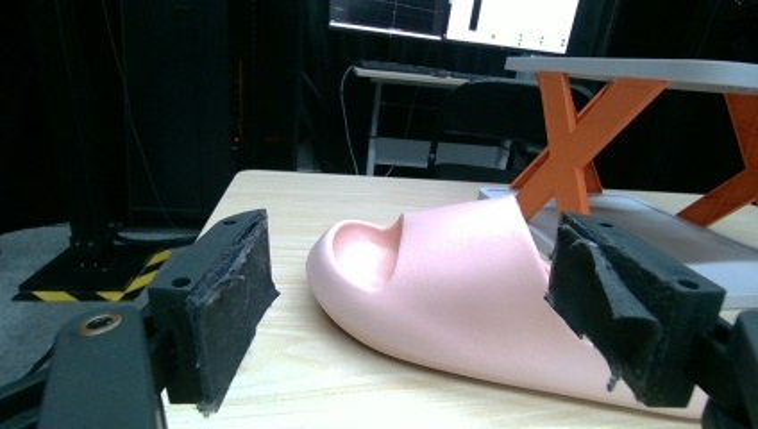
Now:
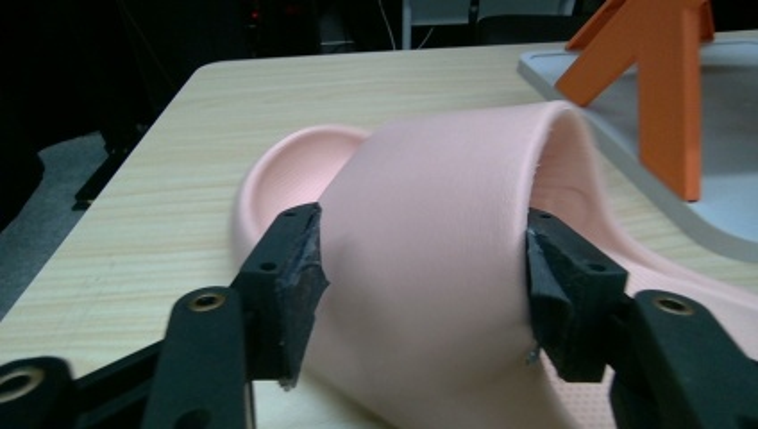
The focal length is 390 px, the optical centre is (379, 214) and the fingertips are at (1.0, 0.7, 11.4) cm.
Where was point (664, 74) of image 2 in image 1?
[569, 202]
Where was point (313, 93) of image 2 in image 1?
[335, 198]
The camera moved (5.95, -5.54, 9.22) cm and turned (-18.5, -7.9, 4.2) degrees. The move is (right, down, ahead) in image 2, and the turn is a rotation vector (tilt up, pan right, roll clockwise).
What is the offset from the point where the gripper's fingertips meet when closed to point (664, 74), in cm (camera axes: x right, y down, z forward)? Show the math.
In image 1: (569, 202)
Lens distortion: small
Corrected for the turn = (569, 202) rotated by (18.5, 7.9, -4.2) degrees = (652, 44)
Disparity in y = 44 - 74 = -30 px
Pixels from centre = 44 - 214 = -170 px
Depth = (focal length * move down - pixels from centre * move ahead) / disparity = (390 * (-5.54) - (-170) * 9.22) / (-30) = (-2160.6 - (-1567.4)) / (-30) = -593.2 / (-30) = 19.8 cm
Right of the camera: about 14.7 cm
Down from the camera: about -7.2 cm
From the fingertips = (right, down, depth) - fingertips = (14.7, -7.2, 19.8) - (1.0, 0.7, 11.4) = (13.7, -7.9, 8.4) cm
Between the fingers? no
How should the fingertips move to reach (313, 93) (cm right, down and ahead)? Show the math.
In image 1: (335, 198)
Lens distortion: small
Corrected for the turn = (335, 198) rotated by (18.5, 7.9, -4.2) degrees = (382, 67)
Disparity in x = 382 - 313 = 69 px
Pixels from centre = 382 - 379 = 3 px
Depth = (focal length * move right - pixels from centre * move ahead) / disparity = (390 * 5.95 - 3 * 9.22) / 69 = (2320.5 - 27.66) / 69 = 2292.84 / 69 = 33.2 cm
Right of the camera = (x - centre x) * depth / focal length = (313 - 379) * 33.2 / 390 = -5.6 cm
Down from the camera = (y - centre y) * depth / focal length = (93 - 214) * 33.2 / 390 = -10.3 cm
From the fingertips = (right, down, depth) - fingertips = (-5.6, -10.3, 33.2) - (1.0, 0.7, 11.4) = (-6.6, -11.0, 21.8) cm
Between the fingers? no
